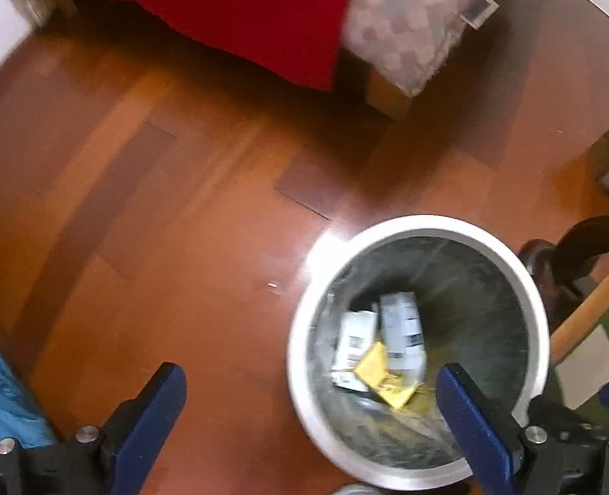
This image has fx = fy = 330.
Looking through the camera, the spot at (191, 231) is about 57 cm away.
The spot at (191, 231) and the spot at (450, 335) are 46 cm apart.
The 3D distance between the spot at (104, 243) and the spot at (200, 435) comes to 40 cm.
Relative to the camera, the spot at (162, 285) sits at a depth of 54 cm.
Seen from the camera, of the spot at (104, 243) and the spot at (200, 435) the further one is the spot at (104, 243).
